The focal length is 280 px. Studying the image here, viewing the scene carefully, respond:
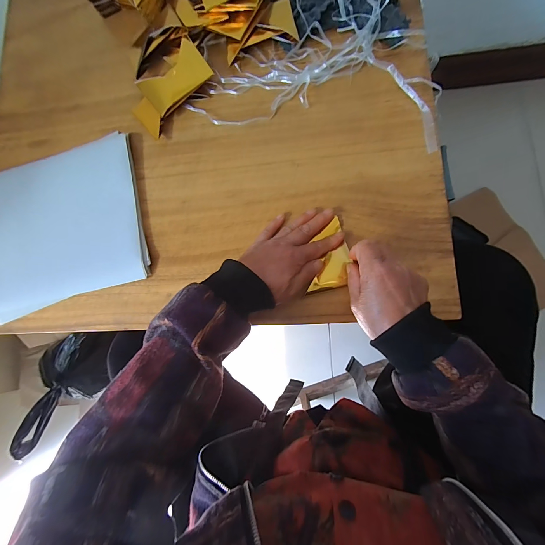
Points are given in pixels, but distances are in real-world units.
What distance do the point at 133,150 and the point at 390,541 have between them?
0.520m

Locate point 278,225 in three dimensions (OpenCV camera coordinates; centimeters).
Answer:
(0.8, -6.0, 36.4)

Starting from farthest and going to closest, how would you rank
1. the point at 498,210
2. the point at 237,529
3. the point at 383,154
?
the point at 498,210
the point at 383,154
the point at 237,529

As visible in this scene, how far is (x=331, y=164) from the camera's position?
0.375m

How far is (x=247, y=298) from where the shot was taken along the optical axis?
282 mm

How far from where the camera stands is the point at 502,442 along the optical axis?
0.759ft

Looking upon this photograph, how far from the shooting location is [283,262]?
31.3 centimetres

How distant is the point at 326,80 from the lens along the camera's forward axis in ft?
1.283

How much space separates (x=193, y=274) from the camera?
0.380 metres

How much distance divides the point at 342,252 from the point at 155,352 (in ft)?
0.784

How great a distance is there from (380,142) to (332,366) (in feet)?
1.954

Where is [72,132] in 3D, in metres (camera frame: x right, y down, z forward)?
(-0.309, -0.216, 0.438)

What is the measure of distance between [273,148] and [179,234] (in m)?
0.176

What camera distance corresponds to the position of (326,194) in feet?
1.215

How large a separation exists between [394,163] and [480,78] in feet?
2.379

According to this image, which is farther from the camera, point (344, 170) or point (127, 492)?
point (344, 170)

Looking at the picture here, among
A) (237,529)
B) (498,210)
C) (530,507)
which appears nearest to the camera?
(237,529)

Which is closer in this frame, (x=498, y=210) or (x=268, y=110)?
(x=268, y=110)

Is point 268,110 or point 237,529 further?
point 268,110

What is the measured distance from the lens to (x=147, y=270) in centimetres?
38.3

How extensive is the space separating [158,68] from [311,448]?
22.06 inches

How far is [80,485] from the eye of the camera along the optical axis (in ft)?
0.641

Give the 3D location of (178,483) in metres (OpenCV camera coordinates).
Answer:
(-0.085, 0.189, 0.255)
